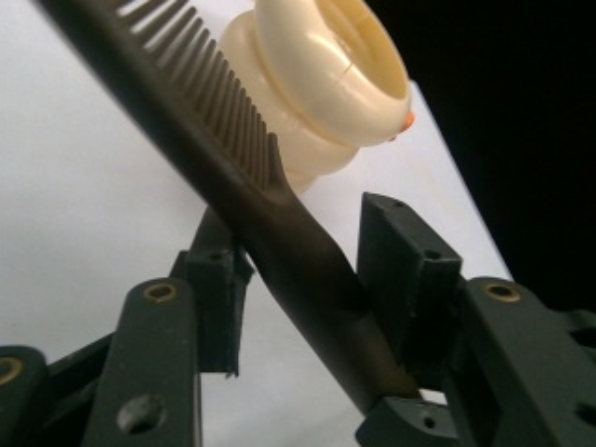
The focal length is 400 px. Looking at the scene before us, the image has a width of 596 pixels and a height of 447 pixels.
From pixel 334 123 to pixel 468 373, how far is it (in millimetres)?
135

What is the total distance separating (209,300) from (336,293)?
3.2cm

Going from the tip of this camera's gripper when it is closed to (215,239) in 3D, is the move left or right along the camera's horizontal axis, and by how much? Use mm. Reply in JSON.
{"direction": "left", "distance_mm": 18}

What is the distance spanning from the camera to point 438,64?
1.268 metres

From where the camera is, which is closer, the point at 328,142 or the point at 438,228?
the point at 328,142

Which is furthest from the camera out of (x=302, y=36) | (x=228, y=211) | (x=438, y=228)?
(x=438, y=228)

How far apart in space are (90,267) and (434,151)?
1.583 ft

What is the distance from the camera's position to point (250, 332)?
0.207 metres

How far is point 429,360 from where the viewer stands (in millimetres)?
90

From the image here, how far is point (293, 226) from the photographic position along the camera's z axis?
9.2 cm

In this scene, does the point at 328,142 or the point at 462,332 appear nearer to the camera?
the point at 462,332

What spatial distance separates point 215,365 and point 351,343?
0.108 feet

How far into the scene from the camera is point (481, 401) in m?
0.077

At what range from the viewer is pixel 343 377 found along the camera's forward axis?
10.0 cm

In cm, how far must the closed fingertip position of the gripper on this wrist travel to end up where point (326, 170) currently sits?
12.3

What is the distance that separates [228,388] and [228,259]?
128mm

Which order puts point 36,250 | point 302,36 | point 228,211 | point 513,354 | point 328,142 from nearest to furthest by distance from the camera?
1. point 513,354
2. point 228,211
3. point 36,250
4. point 302,36
5. point 328,142

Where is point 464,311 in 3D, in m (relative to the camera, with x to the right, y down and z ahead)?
(0.030, 0.016, 0.076)

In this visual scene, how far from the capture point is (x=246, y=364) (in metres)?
0.198

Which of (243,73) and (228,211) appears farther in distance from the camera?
(243,73)

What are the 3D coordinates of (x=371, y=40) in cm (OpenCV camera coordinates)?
(4.5, -11.3, 25.2)

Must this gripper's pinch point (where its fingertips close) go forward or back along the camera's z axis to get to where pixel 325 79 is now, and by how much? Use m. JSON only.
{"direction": "forward", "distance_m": 0.065}

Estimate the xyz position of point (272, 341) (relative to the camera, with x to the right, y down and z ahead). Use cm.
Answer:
(-1.4, 6.3, 21.6)

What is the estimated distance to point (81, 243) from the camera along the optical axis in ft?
0.529

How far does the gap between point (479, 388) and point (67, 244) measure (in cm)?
15.2

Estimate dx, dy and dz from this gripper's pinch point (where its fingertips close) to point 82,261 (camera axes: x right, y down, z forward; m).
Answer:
(-0.089, 0.009, 0.046)

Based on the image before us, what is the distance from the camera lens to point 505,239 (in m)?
1.157
